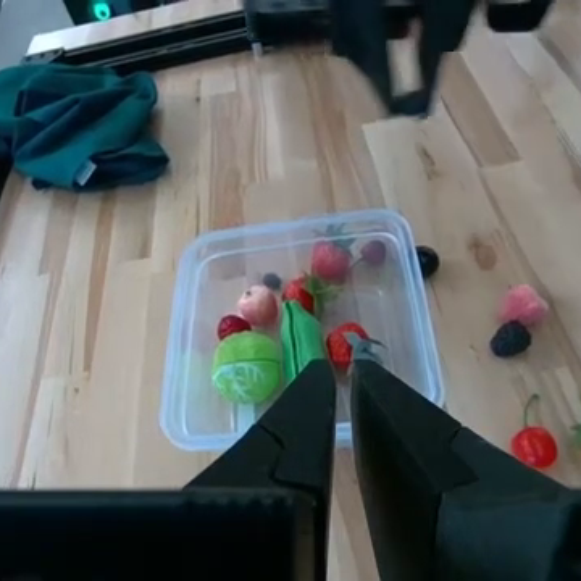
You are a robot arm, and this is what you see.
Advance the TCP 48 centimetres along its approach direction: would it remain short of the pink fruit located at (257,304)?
no

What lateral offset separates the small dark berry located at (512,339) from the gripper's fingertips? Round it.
Should be 14 centimetres right.

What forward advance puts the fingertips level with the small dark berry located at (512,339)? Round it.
Close to 24 centimetres.

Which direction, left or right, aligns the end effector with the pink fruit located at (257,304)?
Confirmed: left.

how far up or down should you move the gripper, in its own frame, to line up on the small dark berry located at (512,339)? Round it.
Move the gripper 10 centimetres down.

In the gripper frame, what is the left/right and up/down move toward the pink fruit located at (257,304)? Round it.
Shift 5 centimetres left and 9 centimetres down.

